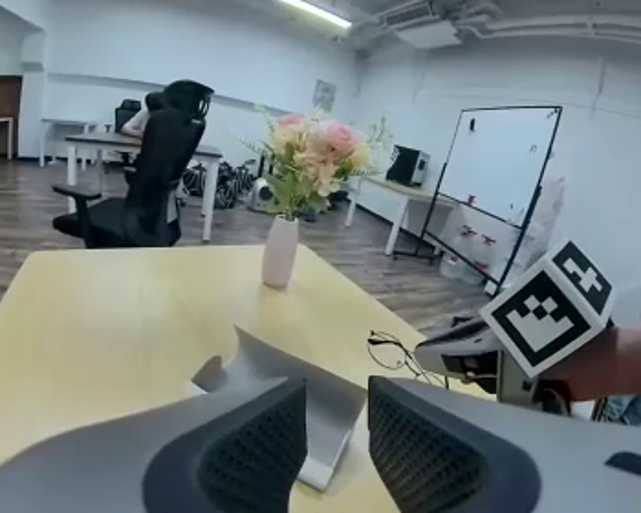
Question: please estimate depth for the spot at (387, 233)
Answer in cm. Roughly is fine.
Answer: 402

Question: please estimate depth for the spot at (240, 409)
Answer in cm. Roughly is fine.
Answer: 8

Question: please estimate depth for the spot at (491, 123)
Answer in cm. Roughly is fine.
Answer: 206

